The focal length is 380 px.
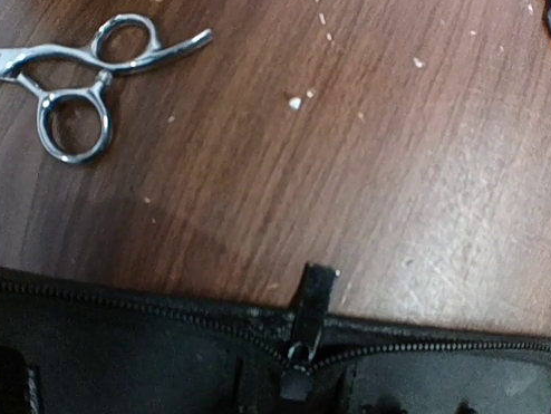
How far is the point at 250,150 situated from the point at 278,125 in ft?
0.04

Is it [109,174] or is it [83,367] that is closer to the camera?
[83,367]

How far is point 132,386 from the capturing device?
0.09 metres

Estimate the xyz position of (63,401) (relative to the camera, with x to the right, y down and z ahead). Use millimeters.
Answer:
(-59, 51, 82)

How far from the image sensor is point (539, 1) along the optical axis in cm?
11.4

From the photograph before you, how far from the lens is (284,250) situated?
11.0 cm

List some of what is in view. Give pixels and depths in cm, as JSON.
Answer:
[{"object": "open black case", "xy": [100, 379], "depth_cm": 8.7}]

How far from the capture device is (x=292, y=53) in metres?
0.12

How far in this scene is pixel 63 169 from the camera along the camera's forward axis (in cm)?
11.6

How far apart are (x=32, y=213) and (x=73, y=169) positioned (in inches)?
0.89

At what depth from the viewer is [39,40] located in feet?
0.40

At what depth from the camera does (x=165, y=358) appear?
0.302 feet

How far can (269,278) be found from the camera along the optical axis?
109mm

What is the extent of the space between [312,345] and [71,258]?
83mm

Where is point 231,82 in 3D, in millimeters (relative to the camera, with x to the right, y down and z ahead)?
(-14, -40, 115)

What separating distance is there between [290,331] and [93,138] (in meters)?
0.09

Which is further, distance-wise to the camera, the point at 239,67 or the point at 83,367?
the point at 239,67
